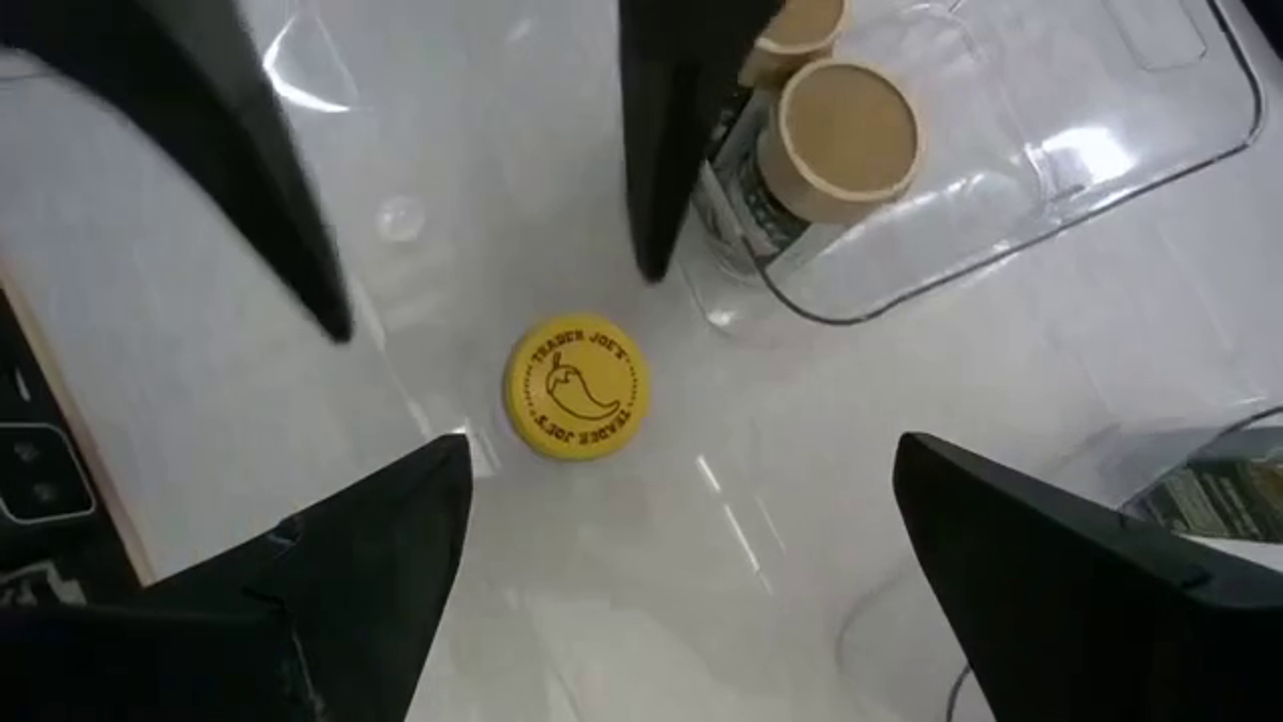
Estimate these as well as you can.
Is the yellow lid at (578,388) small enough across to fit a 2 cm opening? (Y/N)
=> N
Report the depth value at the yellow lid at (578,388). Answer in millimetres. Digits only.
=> 215
